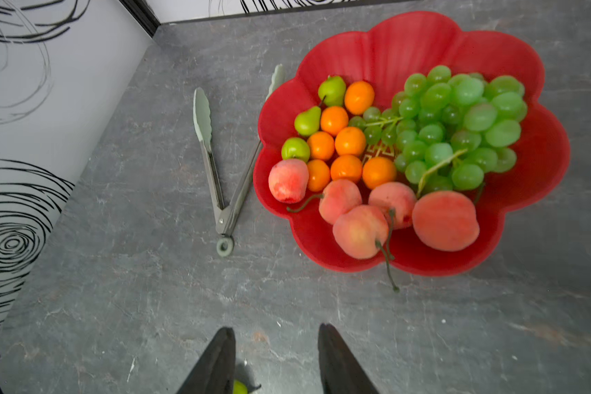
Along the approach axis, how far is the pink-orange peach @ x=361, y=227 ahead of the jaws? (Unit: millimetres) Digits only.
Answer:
90
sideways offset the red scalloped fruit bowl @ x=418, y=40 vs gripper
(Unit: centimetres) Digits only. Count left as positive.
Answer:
-15.0
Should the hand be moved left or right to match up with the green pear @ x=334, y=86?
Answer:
right
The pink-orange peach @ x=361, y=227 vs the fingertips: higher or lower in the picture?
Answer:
higher
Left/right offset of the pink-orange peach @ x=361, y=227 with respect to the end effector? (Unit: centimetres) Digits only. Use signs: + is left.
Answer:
-6.9
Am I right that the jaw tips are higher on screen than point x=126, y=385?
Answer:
yes
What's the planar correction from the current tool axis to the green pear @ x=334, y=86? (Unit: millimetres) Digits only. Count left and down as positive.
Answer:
(-70, -82)
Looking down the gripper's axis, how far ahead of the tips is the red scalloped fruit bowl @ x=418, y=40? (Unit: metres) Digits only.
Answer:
0.219
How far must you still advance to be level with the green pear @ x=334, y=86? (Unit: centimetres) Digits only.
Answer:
22.7
